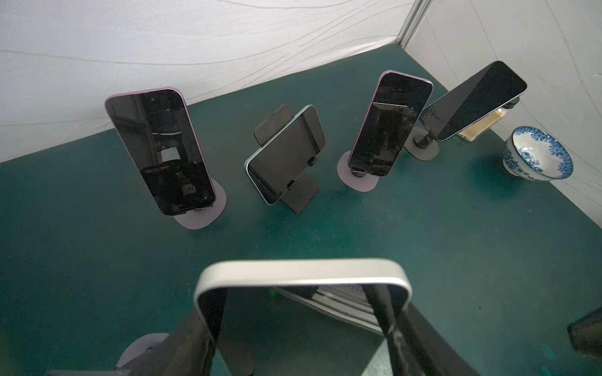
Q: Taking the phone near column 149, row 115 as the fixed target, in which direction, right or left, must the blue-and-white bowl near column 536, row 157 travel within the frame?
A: left
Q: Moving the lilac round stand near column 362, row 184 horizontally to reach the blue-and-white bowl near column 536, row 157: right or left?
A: right
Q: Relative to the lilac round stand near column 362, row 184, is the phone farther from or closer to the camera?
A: closer
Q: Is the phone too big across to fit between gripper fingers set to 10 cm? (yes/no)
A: no
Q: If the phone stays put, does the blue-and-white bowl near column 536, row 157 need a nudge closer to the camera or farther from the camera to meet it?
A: closer
